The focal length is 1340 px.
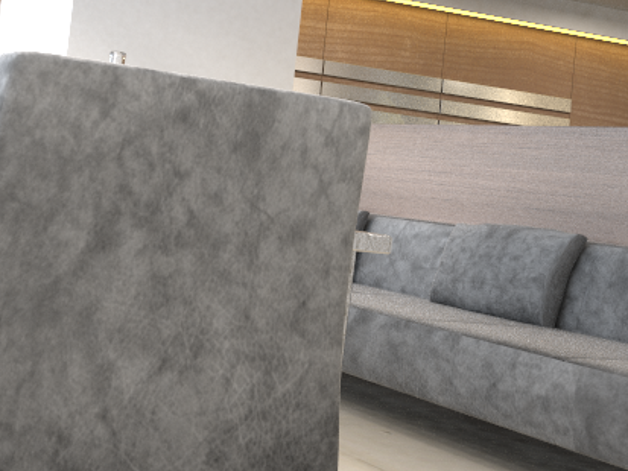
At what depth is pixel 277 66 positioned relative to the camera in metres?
6.93

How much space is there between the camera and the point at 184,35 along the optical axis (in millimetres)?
6665

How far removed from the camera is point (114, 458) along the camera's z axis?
1.18m

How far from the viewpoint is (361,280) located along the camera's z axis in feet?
18.0

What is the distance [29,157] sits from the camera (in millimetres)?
1092

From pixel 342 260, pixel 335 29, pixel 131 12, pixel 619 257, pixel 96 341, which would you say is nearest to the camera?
pixel 96 341

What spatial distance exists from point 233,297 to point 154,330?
8 cm

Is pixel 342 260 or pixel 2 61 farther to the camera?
pixel 342 260

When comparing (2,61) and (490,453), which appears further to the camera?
(490,453)

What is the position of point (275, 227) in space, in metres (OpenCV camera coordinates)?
(-0.04, -0.01, 1.24)

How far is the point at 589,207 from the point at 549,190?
21 cm

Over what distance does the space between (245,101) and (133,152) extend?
12 centimetres

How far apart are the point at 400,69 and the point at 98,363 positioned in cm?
779

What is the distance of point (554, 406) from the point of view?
348cm

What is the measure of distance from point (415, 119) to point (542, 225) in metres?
4.09

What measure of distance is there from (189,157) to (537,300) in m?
3.32

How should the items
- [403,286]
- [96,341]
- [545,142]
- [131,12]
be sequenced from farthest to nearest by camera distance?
[131,12] > [403,286] > [545,142] > [96,341]

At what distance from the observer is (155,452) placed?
3.96ft

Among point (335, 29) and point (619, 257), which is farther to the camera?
point (335, 29)

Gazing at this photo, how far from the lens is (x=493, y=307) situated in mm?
4528

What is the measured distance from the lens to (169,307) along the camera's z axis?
119 centimetres

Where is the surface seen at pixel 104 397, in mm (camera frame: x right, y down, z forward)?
(-181, 139, 1171)

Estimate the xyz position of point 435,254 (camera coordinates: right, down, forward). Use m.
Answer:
(0.44, 0.06, 5.09)
